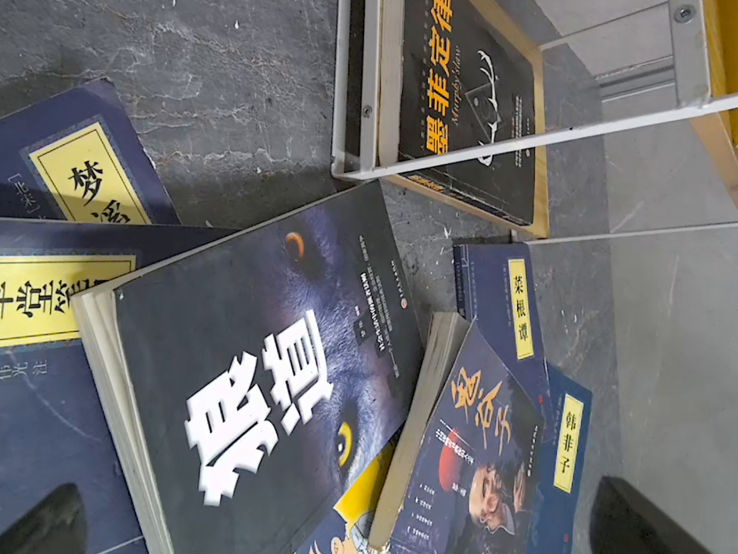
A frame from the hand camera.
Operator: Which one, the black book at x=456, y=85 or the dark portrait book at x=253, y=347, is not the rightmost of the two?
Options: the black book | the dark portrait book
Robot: the dark portrait book
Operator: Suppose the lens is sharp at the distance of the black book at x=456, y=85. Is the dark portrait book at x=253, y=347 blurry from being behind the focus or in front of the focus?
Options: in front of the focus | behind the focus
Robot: in front of the focus
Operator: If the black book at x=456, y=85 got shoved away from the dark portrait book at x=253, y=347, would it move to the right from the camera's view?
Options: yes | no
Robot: yes
